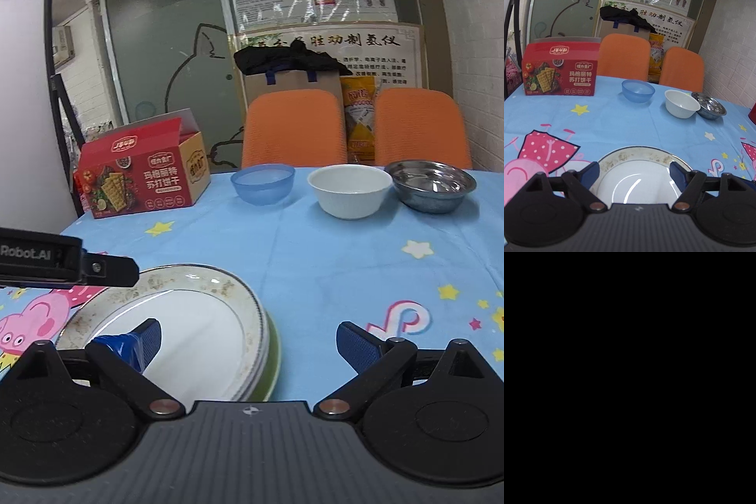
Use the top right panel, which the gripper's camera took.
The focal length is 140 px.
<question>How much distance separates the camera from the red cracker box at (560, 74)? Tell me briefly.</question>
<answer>Its depth is about 34.3 centimeters.</answer>
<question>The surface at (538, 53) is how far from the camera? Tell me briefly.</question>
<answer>Looks like 30.0 centimeters.</answer>
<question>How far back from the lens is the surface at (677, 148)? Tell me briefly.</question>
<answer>Around 30.8 centimeters.</answer>
